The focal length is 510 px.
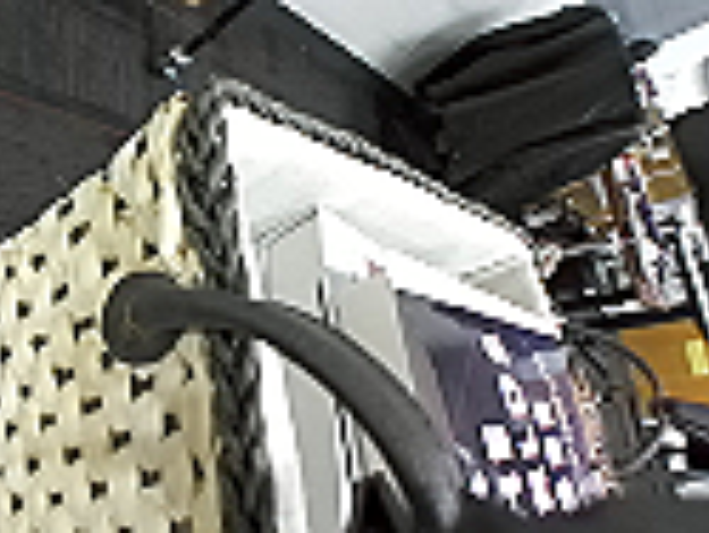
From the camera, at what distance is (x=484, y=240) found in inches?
17.26

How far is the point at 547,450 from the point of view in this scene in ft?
1.20

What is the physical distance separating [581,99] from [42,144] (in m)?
1.40

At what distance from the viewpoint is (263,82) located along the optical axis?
5.341 ft

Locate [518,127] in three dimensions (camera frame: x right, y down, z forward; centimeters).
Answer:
(49.1, -41.9, 159.9)

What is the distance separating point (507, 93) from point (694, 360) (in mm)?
4104

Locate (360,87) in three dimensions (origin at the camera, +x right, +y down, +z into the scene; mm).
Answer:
(19, -746, 2157)

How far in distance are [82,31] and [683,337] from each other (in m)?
5.13

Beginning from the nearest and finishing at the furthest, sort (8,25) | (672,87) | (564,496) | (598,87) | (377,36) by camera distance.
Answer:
(564,496)
(8,25)
(598,87)
(377,36)
(672,87)

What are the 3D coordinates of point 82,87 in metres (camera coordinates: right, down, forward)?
(-0.620, -0.408, 1.113)

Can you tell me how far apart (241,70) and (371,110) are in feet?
2.51

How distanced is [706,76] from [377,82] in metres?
1.56

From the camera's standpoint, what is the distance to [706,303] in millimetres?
2432

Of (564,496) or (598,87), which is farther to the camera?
(598,87)

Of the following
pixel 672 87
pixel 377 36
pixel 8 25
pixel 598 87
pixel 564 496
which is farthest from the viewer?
pixel 672 87

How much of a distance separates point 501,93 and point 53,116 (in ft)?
4.19

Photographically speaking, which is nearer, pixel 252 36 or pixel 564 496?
pixel 564 496

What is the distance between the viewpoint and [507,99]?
163.7 centimetres

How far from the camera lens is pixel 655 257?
1906 millimetres

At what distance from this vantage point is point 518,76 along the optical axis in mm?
1665

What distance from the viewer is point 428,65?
211.9 centimetres

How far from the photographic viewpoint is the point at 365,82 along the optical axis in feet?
7.00

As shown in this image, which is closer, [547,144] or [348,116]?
[547,144]
